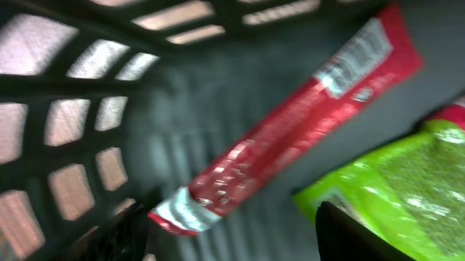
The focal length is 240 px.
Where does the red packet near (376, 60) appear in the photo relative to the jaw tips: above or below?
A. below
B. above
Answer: B. above
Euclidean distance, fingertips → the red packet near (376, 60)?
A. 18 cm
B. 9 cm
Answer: B. 9 cm
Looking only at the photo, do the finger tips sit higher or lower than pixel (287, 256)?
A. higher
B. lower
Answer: A. higher
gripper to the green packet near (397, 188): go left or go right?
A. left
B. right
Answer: B. right
